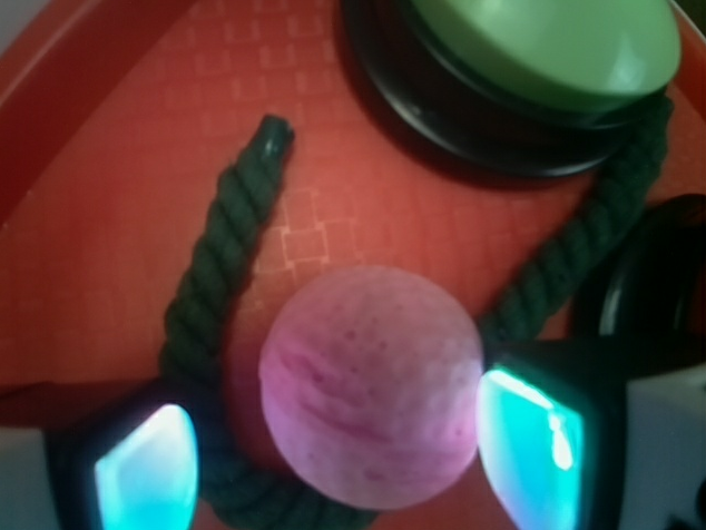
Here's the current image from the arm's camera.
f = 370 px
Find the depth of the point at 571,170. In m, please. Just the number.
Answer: 0.09
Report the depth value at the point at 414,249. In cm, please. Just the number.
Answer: 9
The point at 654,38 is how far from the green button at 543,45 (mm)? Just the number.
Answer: 29
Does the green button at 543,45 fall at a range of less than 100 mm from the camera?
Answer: Yes.
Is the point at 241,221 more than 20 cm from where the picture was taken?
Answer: No.
